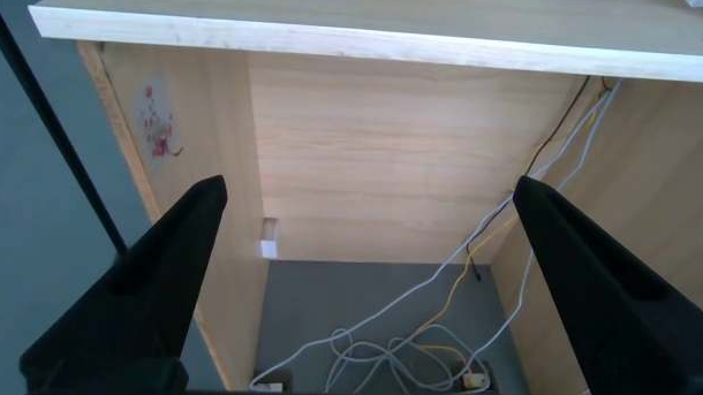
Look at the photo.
The camera depth at the counter near (324, 40) is 20.3 centimetres.
From the camera, the spot at (433, 362) is more distant than the spot at (412, 150) by 14.6 centimetres.
The spot at (405, 339) sits 115.1 centimetres from the camera.
Of the spot at (296, 242) and the spot at (670, 86), nearest the camera position is the spot at (670, 86).
The spot at (198, 35) sits 20.1 centimetres from the camera.
The z-distance from the camera to the spot at (237, 30) is 20.0 centimetres.
